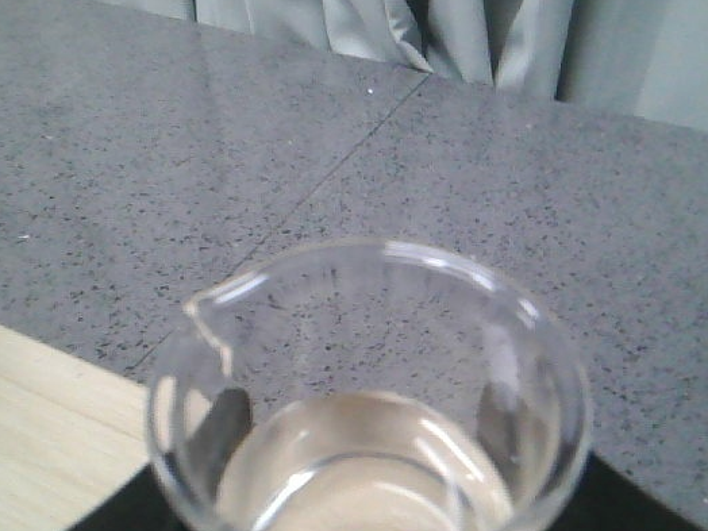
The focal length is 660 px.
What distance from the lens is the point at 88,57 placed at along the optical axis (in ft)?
1.517

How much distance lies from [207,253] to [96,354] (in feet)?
0.224

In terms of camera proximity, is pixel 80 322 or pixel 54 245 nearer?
pixel 80 322

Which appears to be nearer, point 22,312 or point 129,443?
point 129,443

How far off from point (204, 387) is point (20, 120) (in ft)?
1.211

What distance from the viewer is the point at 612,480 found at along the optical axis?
8.2cm

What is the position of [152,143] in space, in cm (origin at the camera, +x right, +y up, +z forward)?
(-11.2, 6.8, 37.0)

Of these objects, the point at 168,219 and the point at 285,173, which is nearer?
the point at 168,219

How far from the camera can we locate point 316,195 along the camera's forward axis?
1.098 ft

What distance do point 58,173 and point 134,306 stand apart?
0.385 feet

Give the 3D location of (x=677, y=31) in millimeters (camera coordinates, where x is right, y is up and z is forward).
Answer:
(201, 145, 407)

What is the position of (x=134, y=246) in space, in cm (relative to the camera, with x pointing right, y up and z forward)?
(-9.7, 0.8, 29.7)

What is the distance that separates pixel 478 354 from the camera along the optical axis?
0.308ft

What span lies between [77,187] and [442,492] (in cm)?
29.4

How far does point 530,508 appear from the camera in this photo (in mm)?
75

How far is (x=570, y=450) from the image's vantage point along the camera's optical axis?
87 millimetres

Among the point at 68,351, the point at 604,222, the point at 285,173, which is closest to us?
the point at 68,351

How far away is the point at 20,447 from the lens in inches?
7.57

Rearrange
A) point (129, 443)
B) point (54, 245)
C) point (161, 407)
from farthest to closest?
point (54, 245)
point (129, 443)
point (161, 407)

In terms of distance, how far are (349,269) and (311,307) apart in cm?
1.3

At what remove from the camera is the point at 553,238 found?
1.021 ft

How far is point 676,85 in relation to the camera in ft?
1.382

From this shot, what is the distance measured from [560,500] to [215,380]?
42 mm
